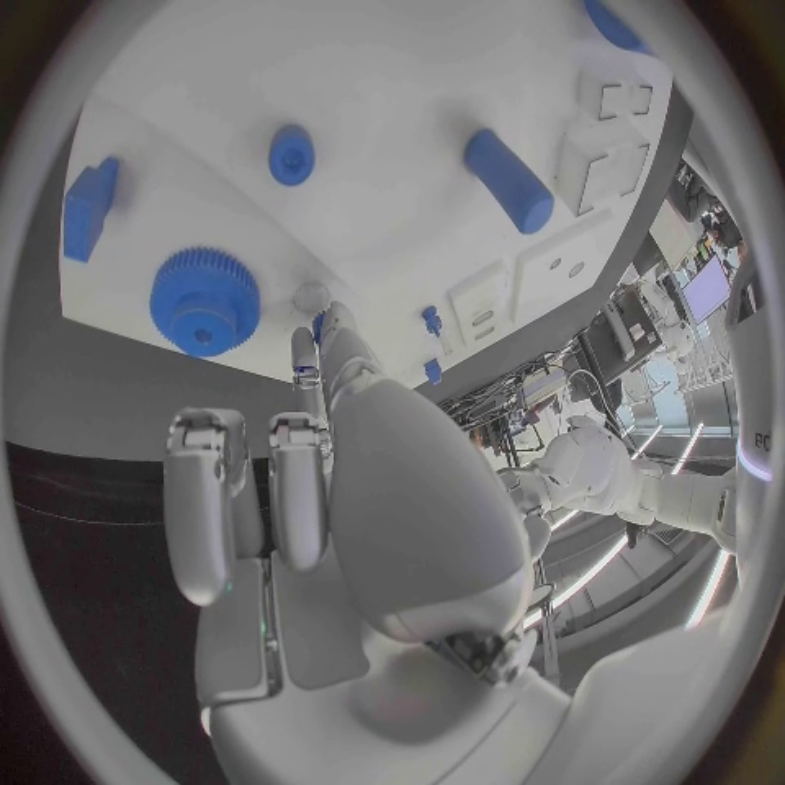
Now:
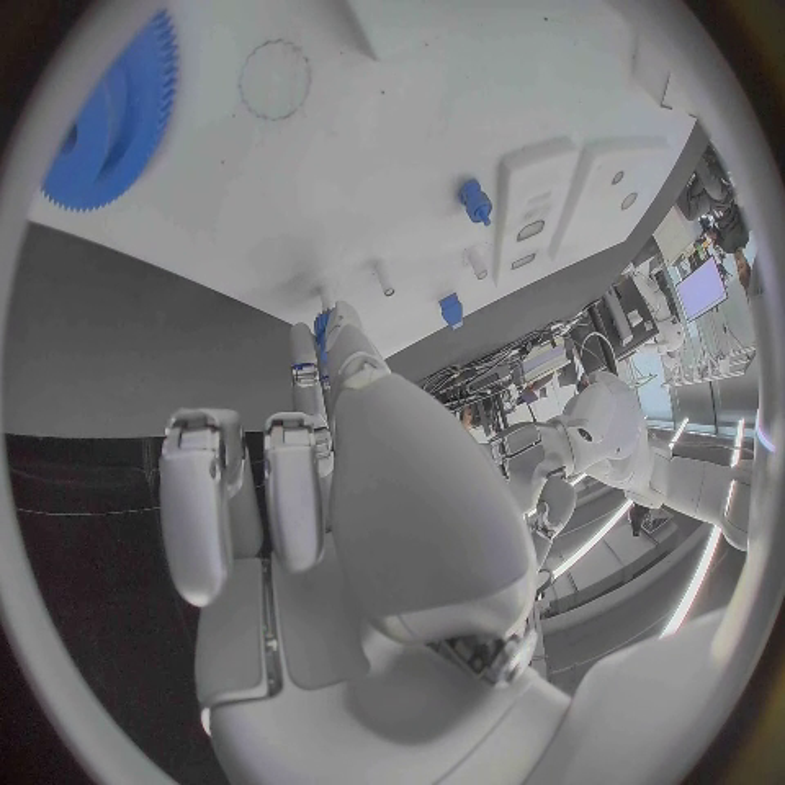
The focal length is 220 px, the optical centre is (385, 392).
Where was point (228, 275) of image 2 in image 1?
[280, 370]
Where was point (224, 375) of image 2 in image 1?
[267, 419]
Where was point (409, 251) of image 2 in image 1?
[394, 344]
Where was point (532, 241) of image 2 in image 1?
[487, 320]
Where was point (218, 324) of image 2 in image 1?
[269, 392]
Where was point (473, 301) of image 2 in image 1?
[453, 358]
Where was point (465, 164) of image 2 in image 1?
[422, 299]
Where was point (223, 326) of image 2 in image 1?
[272, 392]
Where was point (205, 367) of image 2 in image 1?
[254, 414]
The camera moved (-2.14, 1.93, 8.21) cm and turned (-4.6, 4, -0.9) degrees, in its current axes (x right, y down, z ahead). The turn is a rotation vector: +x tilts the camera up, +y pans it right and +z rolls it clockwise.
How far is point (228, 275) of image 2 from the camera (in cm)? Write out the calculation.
Match in image 1: (280, 370)
Lens distortion: too large to triangulate
Depth ≈ 9.7 cm
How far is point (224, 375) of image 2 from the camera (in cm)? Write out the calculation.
Match in image 1: (267, 419)
Lens distortion: too large to triangulate
Depth ≈ 19.0 cm
